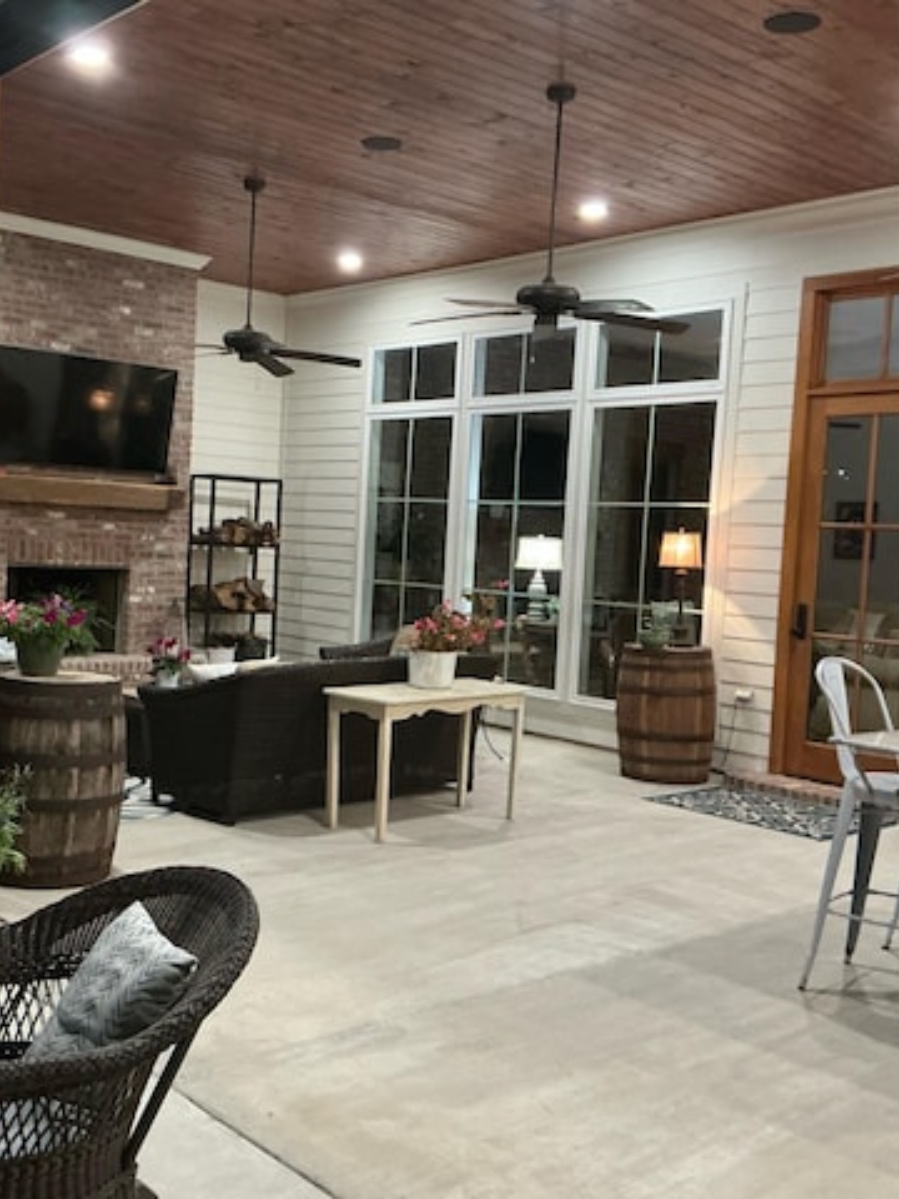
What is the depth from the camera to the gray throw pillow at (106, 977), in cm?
215.8
